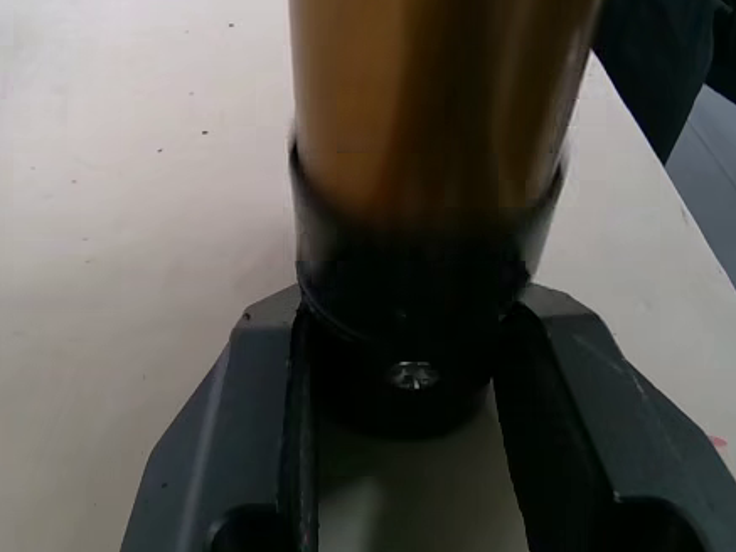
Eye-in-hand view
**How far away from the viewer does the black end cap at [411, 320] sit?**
It's 73 mm away.

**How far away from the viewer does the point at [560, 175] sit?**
It's 69 mm away.

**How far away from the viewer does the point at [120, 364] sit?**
It's 94 mm away.

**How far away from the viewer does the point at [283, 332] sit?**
It's 72 mm away.

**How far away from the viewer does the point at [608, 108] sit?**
It's 143 mm away.

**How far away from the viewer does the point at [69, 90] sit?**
It's 129 mm away.

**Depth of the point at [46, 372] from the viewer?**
92 mm, roughly.

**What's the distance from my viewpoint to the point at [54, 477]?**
It's about 84 mm away.

